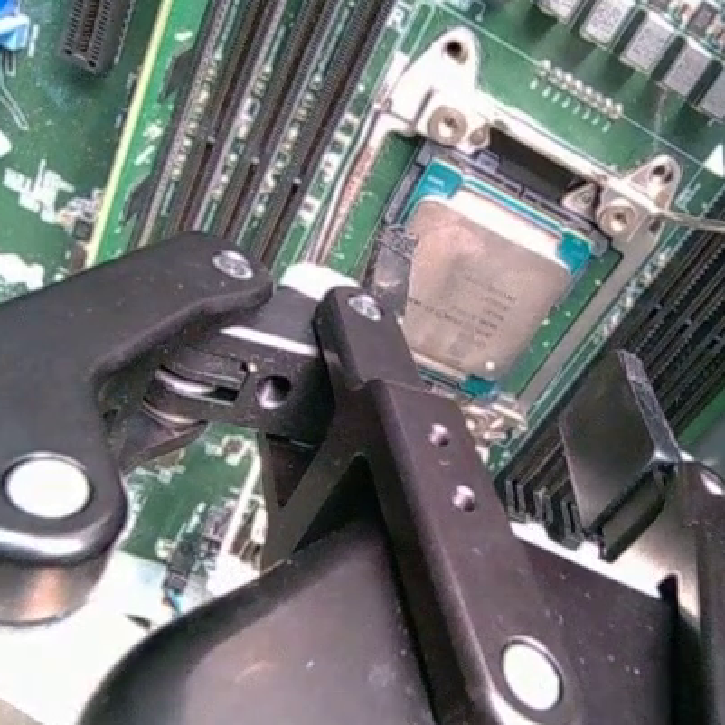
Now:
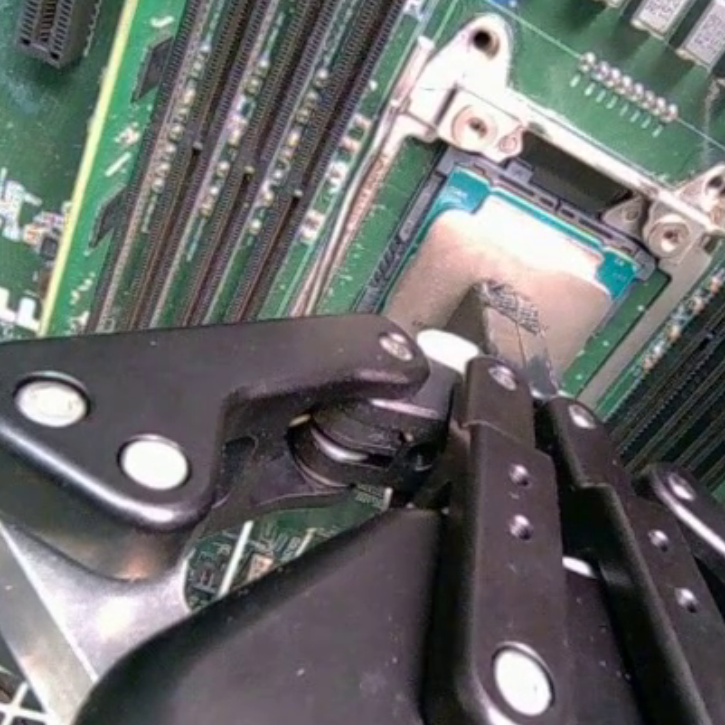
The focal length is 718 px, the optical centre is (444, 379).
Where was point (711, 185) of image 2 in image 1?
[655, 173]
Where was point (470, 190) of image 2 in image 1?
[446, 179]
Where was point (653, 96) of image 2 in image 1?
[601, 97]
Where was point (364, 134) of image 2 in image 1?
[353, 130]
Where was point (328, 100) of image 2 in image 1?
[322, 101]
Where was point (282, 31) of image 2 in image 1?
[283, 42]
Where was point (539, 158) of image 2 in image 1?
[504, 150]
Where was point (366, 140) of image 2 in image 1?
[354, 135]
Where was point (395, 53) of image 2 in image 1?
[379, 60]
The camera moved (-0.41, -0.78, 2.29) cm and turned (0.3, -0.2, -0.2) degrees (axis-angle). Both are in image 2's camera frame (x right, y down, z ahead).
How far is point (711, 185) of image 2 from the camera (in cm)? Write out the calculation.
In image 1: (655, 173)
Lens distortion: small
Corrected for the turn = (655, 173) rotated by (-0.3, 0.2, 0.2) degrees = (658, 178)
Disparity in x = 658 - 711 = -53 px
Pixels from centre = 658 - 444 = 214 px
Depth = (focal length * move right - pixels from centre * move ahead) / disparity = (718 * (-0.41) - 214 * 2.29) / (-53) = (-294.38 - 490.06) / (-53) = -784.44 / (-53) = 14.8 cm
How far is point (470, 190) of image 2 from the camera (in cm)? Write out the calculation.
In image 1: (446, 179)
Lens distortion: small
Corrected for the turn = (446, 179) rotated by (-0.3, 0.2, 0.2) degrees = (449, 183)
Disparity in x = 449 - 470 = -21 px
Pixels from centre = 449 - 444 = 5 px
Depth = (focal length * move right - pixels from centre * move ahead) / disparity = (718 * (-0.41) - 5 * 2.29) / (-21) = (-294.38 - 11.45) / (-21) = -305.83 / (-21) = 14.6 cm
